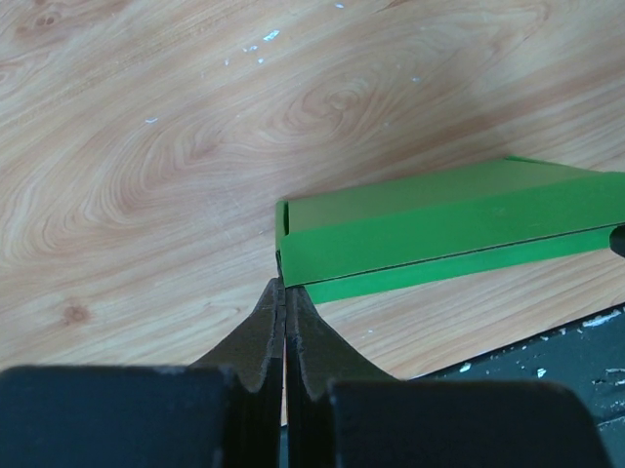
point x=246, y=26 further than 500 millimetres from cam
No.
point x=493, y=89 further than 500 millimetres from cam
No.
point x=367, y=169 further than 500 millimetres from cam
No.
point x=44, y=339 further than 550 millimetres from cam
No.
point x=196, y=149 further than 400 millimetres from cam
No.
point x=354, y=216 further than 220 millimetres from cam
No.
